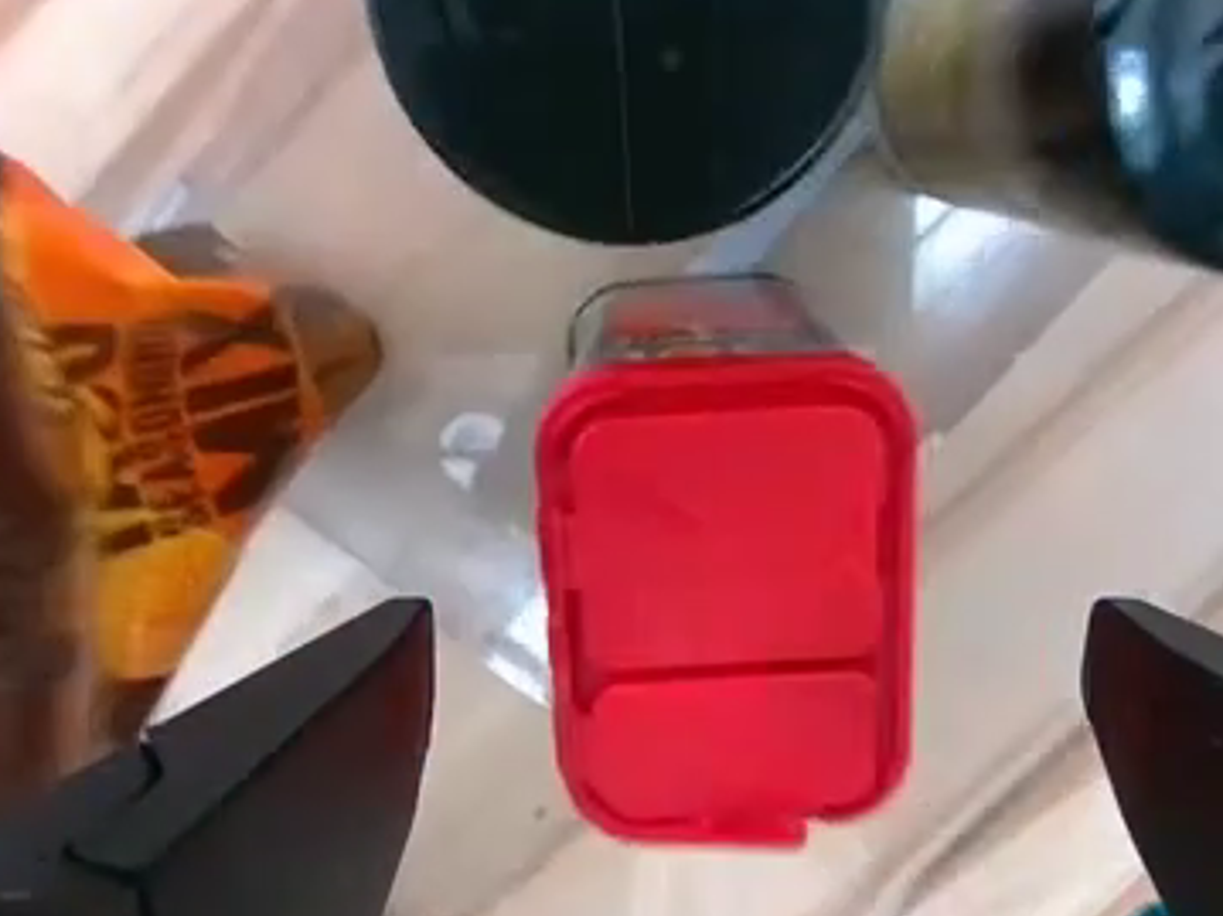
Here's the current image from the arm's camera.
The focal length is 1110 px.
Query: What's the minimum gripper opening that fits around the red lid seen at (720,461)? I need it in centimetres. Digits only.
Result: 4.4
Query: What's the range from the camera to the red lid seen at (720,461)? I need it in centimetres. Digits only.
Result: 12.8
